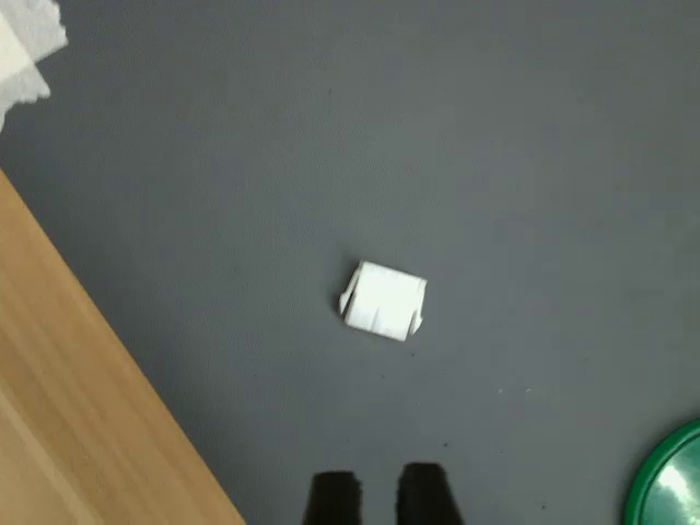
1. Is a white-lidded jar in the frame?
No
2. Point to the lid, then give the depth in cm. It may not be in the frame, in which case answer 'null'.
x=673, y=487, 27.7 cm
